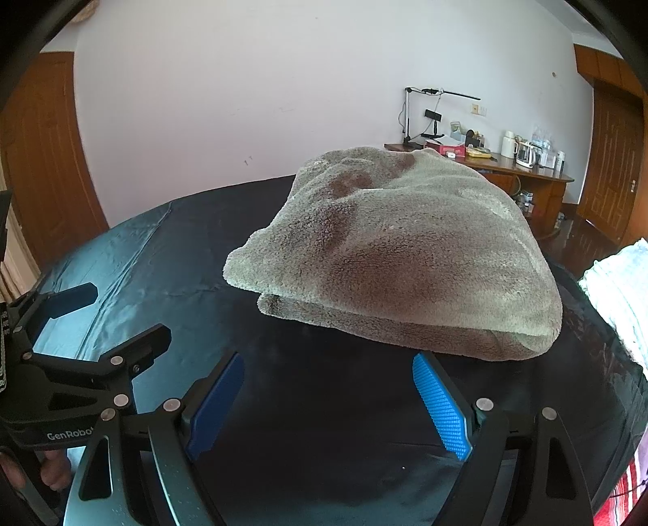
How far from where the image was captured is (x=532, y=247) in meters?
0.14

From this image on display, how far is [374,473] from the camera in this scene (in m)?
0.11

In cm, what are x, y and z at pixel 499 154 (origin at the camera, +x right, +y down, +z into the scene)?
(144.5, -110.4, 152.1)

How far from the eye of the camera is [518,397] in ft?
0.43

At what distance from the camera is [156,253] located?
320 millimetres

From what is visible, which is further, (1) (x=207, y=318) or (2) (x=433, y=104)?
(2) (x=433, y=104)

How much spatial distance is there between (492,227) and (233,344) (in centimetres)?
21.5

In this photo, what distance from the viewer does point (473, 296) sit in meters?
0.12

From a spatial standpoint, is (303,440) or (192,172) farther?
(192,172)

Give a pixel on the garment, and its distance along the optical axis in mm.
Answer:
(405, 259), 135 mm

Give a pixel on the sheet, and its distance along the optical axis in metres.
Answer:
(134, 251), 0.340 metres

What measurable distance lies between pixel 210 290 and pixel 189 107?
1.64 meters

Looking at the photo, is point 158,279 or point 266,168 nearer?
point 158,279

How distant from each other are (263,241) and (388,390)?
5.11 inches

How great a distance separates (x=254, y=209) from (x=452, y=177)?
1.026ft

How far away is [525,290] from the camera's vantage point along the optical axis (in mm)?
116

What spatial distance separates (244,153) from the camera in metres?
1.42

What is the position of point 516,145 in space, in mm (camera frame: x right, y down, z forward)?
(1594, -1180, 1410)

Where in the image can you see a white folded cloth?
(620, 300)

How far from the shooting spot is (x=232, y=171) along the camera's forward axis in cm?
148.9
